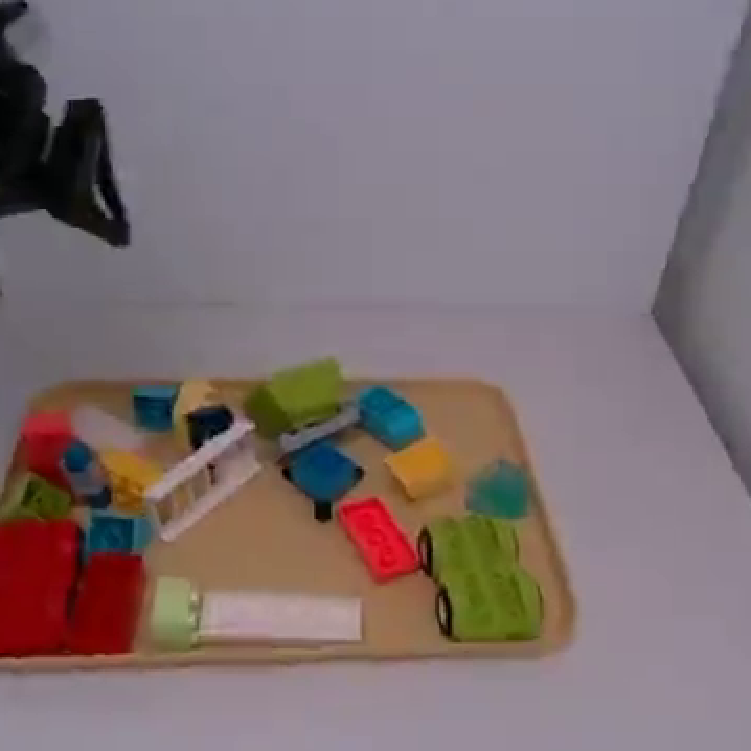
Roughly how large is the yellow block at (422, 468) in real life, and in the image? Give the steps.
True span: about 4.0 cm
Edge pixels: (411, 446), (434, 493)
Span in pixels = sqrt((434 - 411)^2 + (493 - 446)^2) = 52 px
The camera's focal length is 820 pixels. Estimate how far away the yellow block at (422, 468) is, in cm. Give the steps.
Distance = focal length * true span / span in pixels = 820 * 4.0 / 52 = 63.1 cm
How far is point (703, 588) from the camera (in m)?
0.555
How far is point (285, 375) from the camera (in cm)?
58.7
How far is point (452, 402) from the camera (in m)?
0.681
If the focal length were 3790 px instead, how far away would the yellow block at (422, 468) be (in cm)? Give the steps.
Distance = focal length * true span / span in pixels = 3790 * 4.0 / 52 = 291.5 cm
